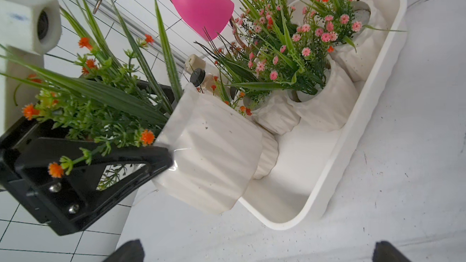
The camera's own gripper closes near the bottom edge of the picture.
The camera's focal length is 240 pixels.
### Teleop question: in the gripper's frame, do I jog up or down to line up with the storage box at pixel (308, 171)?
down

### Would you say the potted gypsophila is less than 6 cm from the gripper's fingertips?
no

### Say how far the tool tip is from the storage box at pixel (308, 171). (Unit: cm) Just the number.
29.8

